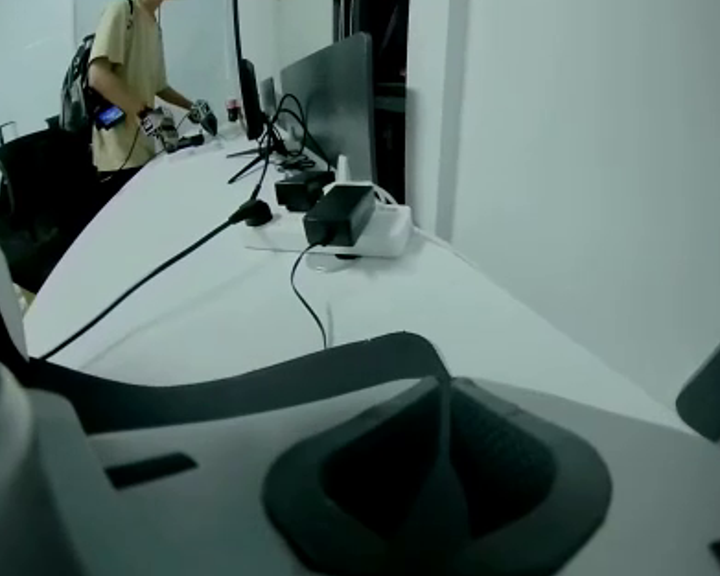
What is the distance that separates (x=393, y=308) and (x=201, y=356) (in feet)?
0.572

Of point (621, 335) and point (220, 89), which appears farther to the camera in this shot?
point (220, 89)

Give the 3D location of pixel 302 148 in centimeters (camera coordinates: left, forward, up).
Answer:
(17.9, 75.7, 38.9)

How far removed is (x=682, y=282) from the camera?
102mm

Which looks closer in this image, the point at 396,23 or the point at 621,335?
the point at 621,335

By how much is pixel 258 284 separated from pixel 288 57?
1984 mm

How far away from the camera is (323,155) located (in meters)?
0.616

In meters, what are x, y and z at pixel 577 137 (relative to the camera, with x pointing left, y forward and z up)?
(-0.193, 0.178, 0.139)

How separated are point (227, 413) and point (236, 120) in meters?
2.254

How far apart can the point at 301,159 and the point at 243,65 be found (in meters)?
0.331

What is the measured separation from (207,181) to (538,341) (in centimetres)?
76.0

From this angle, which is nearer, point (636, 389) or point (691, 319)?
point (691, 319)

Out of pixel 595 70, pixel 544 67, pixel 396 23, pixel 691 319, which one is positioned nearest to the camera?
pixel 691 319

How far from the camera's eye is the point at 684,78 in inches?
2.86

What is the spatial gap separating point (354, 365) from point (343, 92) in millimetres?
420

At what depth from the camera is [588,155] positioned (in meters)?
0.172

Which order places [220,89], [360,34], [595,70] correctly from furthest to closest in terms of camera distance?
[220,89], [360,34], [595,70]

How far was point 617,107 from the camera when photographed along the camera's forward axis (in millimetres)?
133

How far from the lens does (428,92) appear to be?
330 millimetres

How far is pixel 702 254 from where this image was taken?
9.1cm

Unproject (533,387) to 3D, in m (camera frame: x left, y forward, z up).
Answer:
(-0.119, 0.172, -0.077)

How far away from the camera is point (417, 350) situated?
8.51 inches

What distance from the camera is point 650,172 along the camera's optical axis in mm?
119
